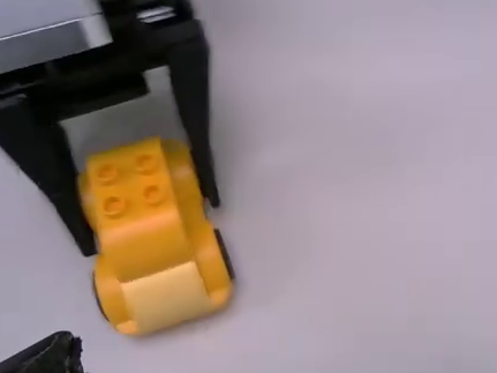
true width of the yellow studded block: 4.7 centimetres
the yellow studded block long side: 8.3 centimetres
